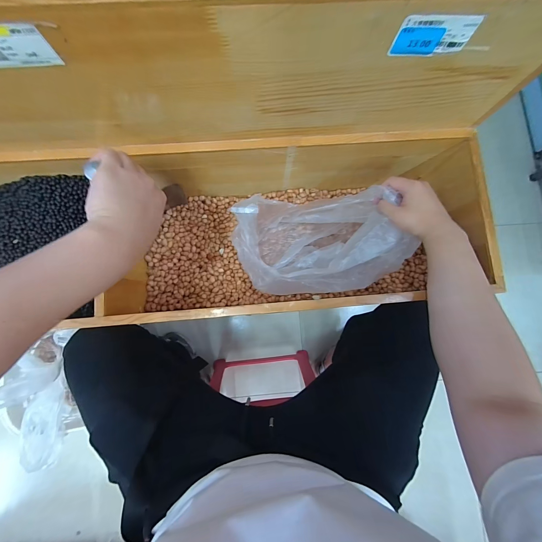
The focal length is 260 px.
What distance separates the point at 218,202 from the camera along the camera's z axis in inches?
22.67

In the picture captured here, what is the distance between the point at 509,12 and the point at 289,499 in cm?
52.3

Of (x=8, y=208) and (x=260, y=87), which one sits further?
(x=8, y=208)

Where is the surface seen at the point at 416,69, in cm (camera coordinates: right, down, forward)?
(17.3, -23.9, 31.0)

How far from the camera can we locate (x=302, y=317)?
1.04m

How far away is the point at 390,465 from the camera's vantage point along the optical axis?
17.72 inches

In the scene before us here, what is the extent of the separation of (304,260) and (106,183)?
0.35 metres

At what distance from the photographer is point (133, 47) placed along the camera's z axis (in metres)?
0.25

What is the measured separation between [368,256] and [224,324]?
0.73 metres

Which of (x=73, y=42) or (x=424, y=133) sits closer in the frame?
(x=73, y=42)

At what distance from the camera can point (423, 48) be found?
0.913 feet

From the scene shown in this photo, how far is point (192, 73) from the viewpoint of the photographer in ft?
0.95

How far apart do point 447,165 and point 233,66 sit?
417 millimetres

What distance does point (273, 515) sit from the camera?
0.814 ft

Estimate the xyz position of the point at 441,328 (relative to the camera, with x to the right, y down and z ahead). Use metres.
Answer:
(0.223, 0.075, 0.343)

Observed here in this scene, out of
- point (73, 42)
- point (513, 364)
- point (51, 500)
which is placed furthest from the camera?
point (51, 500)

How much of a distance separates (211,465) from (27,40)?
0.55 m

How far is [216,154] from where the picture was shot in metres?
0.42

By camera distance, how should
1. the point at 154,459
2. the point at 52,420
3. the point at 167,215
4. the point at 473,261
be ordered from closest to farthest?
the point at 473,261, the point at 154,459, the point at 167,215, the point at 52,420

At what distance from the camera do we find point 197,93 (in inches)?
12.46

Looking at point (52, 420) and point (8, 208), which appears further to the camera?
point (52, 420)

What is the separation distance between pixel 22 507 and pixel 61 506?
15.2 centimetres

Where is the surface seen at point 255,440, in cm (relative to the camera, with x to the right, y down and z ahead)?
(-2.5, 26.9, 41.6)
